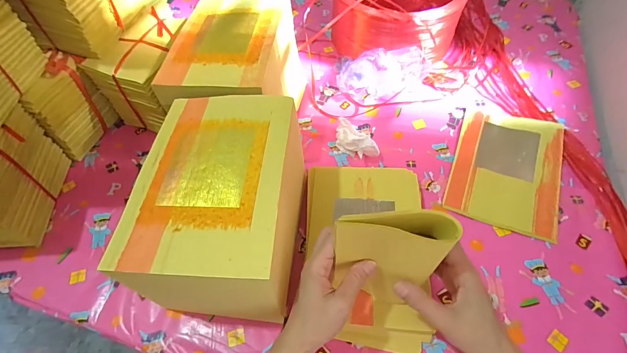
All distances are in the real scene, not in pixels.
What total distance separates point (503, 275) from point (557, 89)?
43.1 centimetres

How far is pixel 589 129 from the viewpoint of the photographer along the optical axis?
22.79 inches

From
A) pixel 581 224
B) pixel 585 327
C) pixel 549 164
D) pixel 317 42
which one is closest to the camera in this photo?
pixel 585 327

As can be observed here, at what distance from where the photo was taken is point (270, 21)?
0.507m

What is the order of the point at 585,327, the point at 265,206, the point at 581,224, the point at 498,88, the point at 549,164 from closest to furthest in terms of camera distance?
1. the point at 265,206
2. the point at 585,327
3. the point at 581,224
4. the point at 549,164
5. the point at 498,88

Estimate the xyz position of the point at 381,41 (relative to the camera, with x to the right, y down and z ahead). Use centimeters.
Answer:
(13.4, -26.5, 62.8)

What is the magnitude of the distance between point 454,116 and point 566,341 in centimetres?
38.0

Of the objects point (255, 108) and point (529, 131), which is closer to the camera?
point (255, 108)

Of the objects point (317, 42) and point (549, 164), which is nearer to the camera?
point (549, 164)

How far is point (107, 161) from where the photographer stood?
56.0cm

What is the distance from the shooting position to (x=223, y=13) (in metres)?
0.535

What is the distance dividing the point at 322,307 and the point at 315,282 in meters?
0.024

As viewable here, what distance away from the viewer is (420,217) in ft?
0.918

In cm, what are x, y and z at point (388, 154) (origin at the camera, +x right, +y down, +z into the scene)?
(13.2, -3.8, 56.0)

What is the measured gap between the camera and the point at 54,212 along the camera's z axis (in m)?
0.506

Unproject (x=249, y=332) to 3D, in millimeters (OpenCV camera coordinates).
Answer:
(-83, 201, 413)

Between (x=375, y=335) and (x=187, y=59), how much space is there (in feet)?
1.502

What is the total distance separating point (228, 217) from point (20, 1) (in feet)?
1.440

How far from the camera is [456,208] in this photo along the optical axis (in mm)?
491

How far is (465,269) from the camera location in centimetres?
31.7

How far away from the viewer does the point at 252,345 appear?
1.324ft

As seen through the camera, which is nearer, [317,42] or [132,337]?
[132,337]
